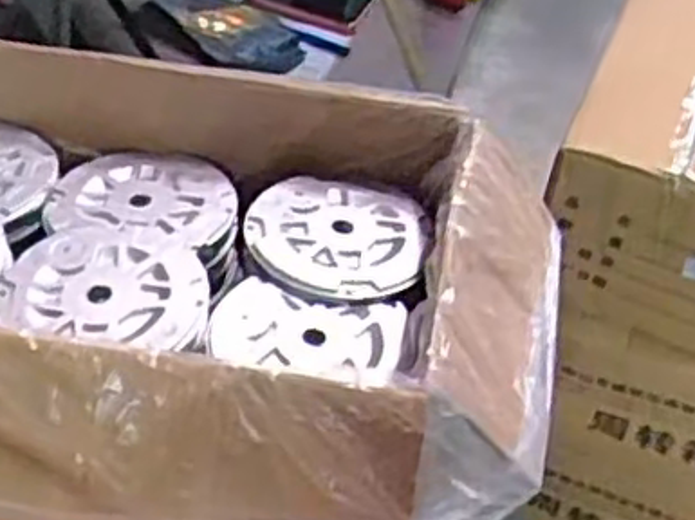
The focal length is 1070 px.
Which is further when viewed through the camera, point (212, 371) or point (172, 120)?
point (172, 120)

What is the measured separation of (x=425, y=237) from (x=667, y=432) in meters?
0.61

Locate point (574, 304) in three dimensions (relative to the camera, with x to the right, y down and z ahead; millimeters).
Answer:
(254, 49, 1206)

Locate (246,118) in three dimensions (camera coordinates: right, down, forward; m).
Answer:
(-0.075, -0.105, 0.795)

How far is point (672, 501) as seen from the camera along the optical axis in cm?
133.4

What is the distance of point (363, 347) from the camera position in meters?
0.71

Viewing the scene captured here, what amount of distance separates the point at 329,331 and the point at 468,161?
0.485 ft

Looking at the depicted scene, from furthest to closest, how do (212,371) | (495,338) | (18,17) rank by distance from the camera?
(18,17) > (495,338) > (212,371)

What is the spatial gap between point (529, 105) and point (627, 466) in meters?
0.81

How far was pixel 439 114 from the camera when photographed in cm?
77.6

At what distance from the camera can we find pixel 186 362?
604 millimetres

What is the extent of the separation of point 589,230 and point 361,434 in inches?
23.89

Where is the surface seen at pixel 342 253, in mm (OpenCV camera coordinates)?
(-4, -4, 751)

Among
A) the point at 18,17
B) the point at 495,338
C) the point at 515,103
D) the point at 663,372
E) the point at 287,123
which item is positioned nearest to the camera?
the point at 495,338

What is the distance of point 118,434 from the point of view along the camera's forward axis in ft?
2.01

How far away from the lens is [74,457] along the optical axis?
620 millimetres

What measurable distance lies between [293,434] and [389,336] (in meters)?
0.13

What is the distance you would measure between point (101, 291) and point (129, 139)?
0.17m

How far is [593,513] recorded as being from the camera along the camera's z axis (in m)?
1.44

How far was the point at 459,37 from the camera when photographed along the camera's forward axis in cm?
118.7

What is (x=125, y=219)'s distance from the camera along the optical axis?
765 mm

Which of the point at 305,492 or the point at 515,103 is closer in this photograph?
the point at 305,492

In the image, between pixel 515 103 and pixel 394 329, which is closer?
pixel 394 329
